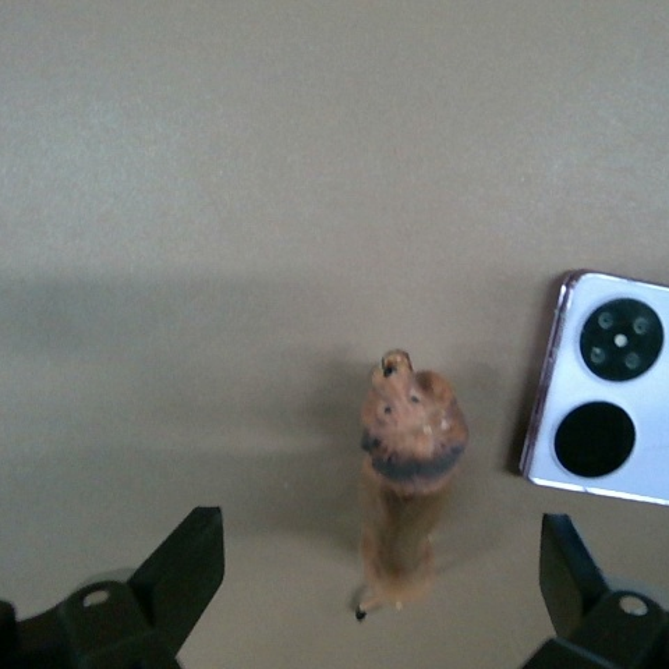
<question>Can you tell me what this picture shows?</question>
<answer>It shows a small brown animal figurine that looks like a lion and part of a pale phone on a plain surface, with my black gripper fingers at the bottom.</answer>
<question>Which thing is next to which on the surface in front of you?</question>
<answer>The brown animal figurine is next to the phone, which is on its right.</answer>
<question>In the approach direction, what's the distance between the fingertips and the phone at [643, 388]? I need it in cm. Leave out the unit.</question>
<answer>4</answer>
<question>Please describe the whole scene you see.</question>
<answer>I'm looking down at a plain grey-beige surface with soft shadows across it. A brown toy animal with a dark band around its mane stands near the lower middle, and a pale phone with two round black circles on its back is partly in view at the right. My two black gripper fingers reach in from the bottom corners.</answer>
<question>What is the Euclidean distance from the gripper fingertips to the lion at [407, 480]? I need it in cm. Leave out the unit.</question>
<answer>3</answer>
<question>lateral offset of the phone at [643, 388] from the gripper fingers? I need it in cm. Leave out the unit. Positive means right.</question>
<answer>9</answer>
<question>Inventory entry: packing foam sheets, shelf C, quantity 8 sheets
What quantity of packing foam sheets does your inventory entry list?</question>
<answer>The entry lists 8 sheets.</answer>
